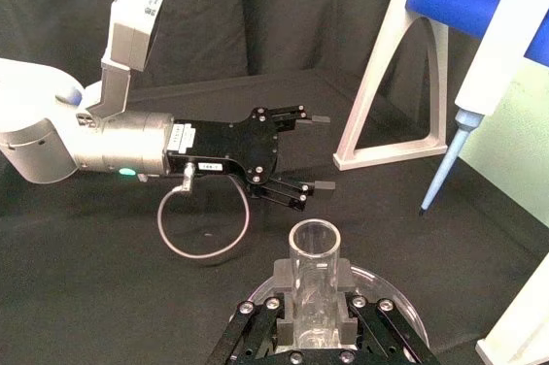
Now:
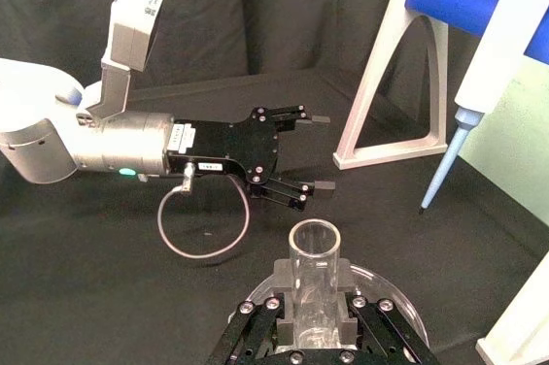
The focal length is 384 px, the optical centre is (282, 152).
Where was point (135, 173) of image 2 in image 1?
[135, 173]
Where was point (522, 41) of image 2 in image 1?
[522, 43]
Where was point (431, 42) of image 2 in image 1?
[432, 43]
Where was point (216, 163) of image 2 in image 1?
[216, 163]
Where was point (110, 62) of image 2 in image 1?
[110, 62]
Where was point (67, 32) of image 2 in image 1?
[67, 32]
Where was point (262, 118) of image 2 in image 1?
[262, 119]
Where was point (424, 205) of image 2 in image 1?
[424, 206]
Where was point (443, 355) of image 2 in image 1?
[443, 356]
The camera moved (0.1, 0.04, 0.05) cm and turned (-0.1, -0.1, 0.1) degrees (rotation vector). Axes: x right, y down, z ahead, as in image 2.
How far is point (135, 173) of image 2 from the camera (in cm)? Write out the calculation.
In image 1: (135, 173)
Lens distortion: small
With the camera's turn undone = (135, 173) rotated by (0.1, 0.1, -0.1) degrees = (136, 173)
Shift in x = 136 - 135 = 1 px, too small to triangulate
Depth ≈ 33.9 cm
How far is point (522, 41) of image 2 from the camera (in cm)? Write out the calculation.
In image 1: (522, 43)
Lens distortion: small
With the camera's turn undone = (522, 43) rotated by (0.1, 0.1, -0.1) degrees = (523, 42)
Shift in x = 523 - 522 = 1 px, too small to triangulate
Depth ≈ 25.9 cm
